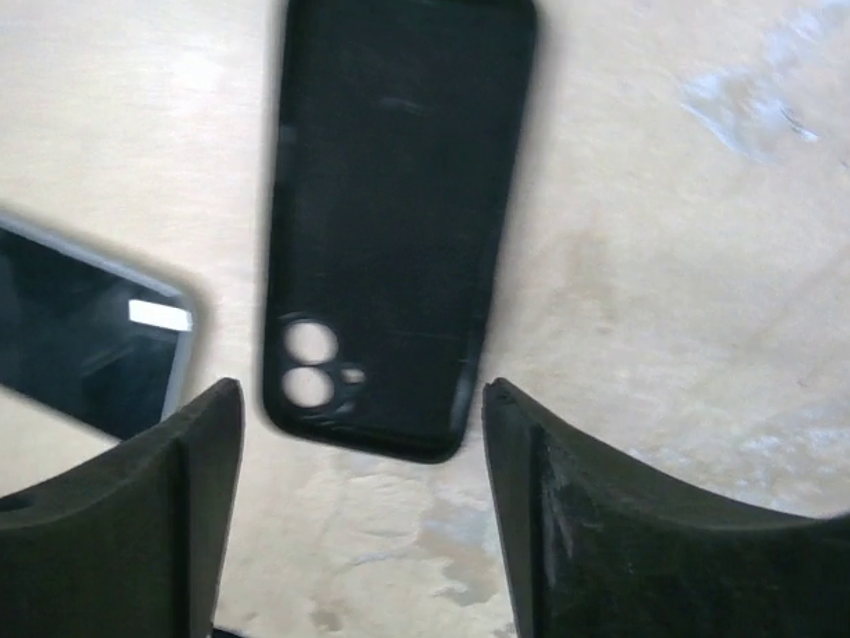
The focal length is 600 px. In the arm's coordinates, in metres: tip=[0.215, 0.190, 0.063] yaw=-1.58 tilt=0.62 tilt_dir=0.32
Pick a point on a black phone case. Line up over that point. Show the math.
Black phone case: at (405, 56)
Going straight down, the gripper lands at: (403, 322)
Gap right in the image ≈ -0.001 m
Gap up in the image ≈ 0.082 m
Image right, in the arm's axes = (cos(yaw), sin(yaw)) = (cos(-1.58), sin(-1.58)) = (-0.009, -1.000)
Image up, in the arm's axes = (-sin(yaw), cos(yaw)) = (1.000, -0.009)
Move = gap right · image right + gap up · image up = -0.001 · (-0.009, -1.000) + 0.082 · (1.000, -0.009) = (0.082, 0.000) m
Target = tip + move = (0.215, 0.190) + (0.082, 0.000) = (0.297, 0.190) m
Distance to move = √(0.082² + 0.000²) = 0.082 m
Lined up to begin with (within 0.02 m)? 0.082 ≥ 0.02, so no
